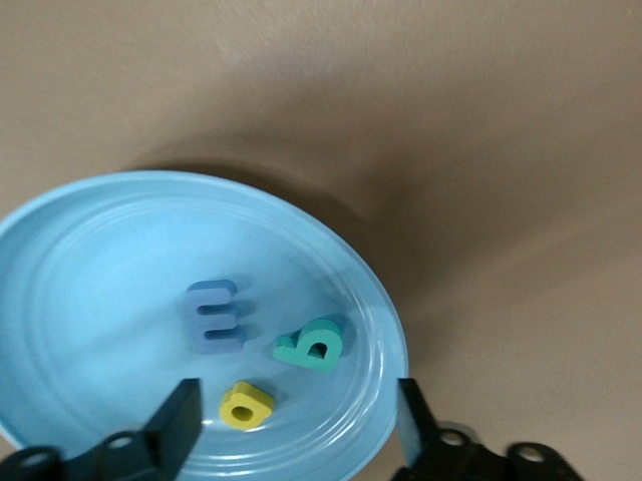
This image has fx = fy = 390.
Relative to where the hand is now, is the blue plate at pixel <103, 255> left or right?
Left
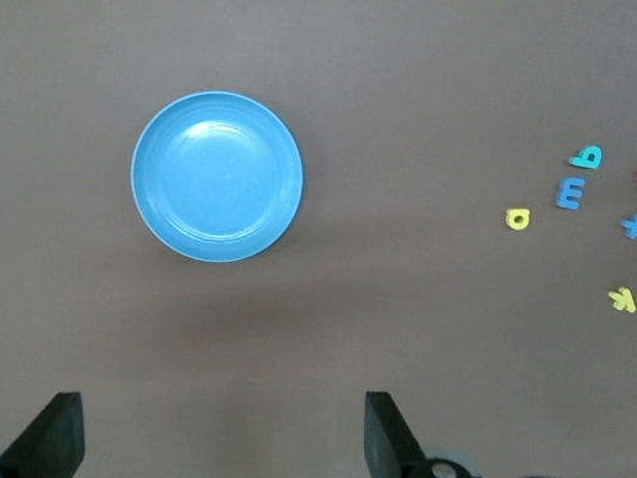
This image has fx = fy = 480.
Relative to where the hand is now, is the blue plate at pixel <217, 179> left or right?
Left
